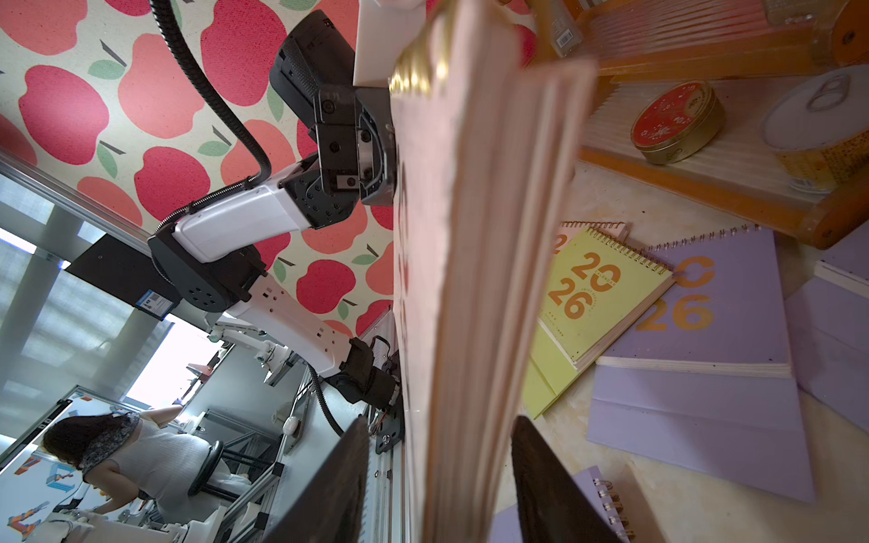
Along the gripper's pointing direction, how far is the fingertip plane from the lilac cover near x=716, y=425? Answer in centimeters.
10.3cm
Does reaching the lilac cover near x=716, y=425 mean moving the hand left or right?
Right
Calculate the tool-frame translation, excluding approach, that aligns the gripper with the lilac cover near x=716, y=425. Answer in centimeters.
Right 22.2cm, down 12.9cm
